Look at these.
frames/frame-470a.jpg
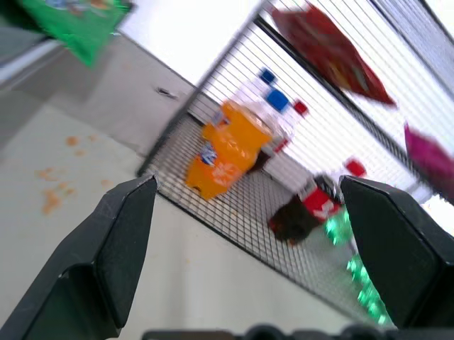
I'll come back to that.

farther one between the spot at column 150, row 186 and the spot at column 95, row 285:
The spot at column 150, row 186
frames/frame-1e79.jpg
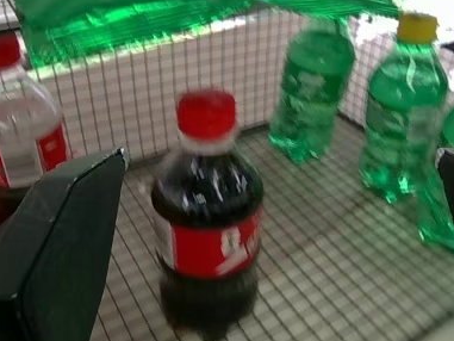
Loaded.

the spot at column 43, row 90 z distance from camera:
0.306 meters
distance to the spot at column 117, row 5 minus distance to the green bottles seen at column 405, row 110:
-0.192 meters
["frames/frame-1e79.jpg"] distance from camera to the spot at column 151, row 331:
0.303 meters
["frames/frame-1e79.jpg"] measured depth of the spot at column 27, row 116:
0.290 meters
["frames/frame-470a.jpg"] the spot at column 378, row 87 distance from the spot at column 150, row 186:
0.289 meters
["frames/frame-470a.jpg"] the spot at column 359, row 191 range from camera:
0.093 meters
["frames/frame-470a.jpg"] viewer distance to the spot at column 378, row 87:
0.297 meters
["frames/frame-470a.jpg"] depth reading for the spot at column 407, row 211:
0.071 meters
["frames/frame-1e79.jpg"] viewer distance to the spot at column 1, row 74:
0.288 meters
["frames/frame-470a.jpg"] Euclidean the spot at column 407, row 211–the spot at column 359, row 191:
0.022 meters
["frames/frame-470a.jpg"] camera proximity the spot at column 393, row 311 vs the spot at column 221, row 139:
The spot at column 393, row 311
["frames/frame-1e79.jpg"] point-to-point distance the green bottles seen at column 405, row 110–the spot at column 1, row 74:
0.278 meters
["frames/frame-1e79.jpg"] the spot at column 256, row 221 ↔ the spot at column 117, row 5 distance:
0.150 meters
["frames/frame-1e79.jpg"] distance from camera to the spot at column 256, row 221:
0.268 meters
